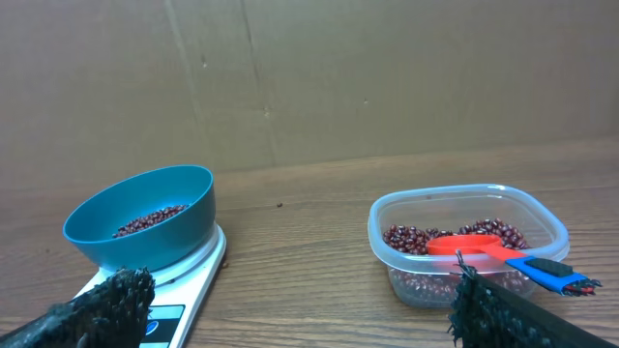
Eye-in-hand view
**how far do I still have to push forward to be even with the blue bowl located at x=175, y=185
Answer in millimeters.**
326 millimeters

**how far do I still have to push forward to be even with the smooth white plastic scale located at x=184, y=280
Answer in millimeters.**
192 millimeters

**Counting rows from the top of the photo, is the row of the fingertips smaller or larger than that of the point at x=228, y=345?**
smaller

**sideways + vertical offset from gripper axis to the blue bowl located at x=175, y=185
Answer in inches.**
left 7.5 inches, then down 5.1 inches

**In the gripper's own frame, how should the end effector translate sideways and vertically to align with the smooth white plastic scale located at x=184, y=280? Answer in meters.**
left 0.137 meters, then down 0.181 meters

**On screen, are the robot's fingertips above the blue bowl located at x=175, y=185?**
no

